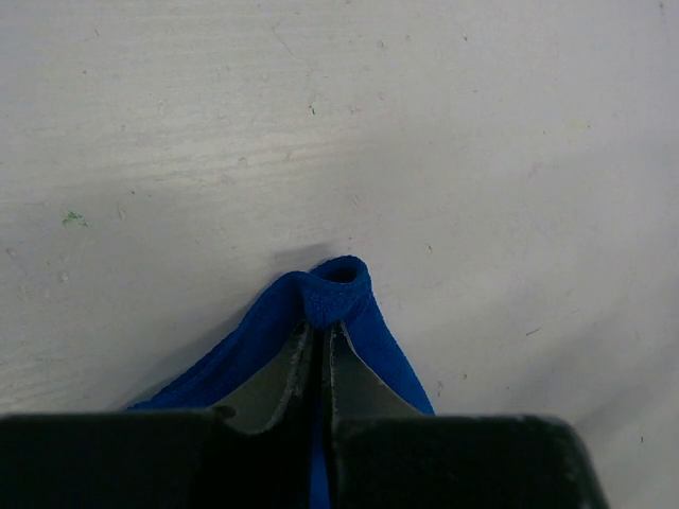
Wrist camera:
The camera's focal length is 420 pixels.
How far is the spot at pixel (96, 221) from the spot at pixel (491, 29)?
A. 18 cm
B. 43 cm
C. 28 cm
A.

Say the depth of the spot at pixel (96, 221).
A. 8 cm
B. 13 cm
B.

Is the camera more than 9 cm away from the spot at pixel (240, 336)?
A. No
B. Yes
B.

